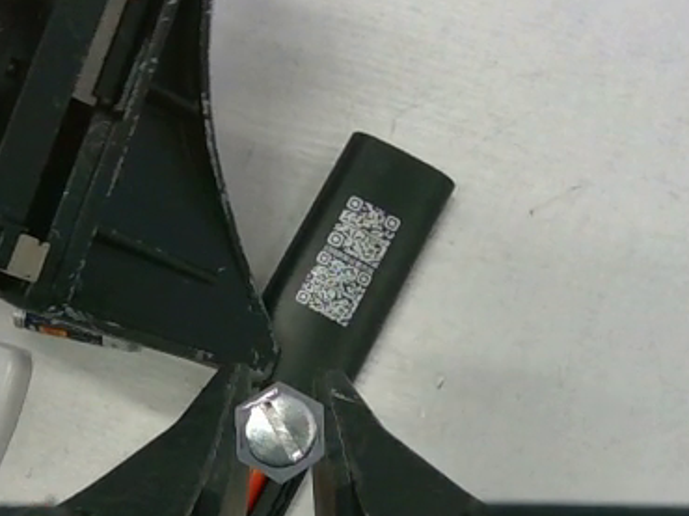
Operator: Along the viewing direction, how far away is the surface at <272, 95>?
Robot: That's 0.275 m.
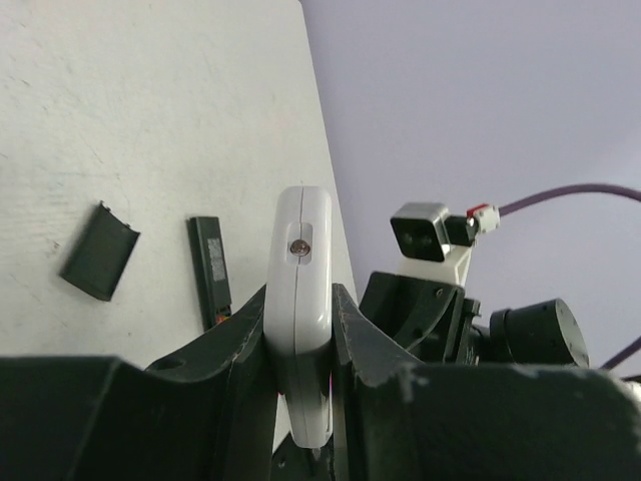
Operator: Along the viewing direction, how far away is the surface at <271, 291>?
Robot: That's 0.095 m.
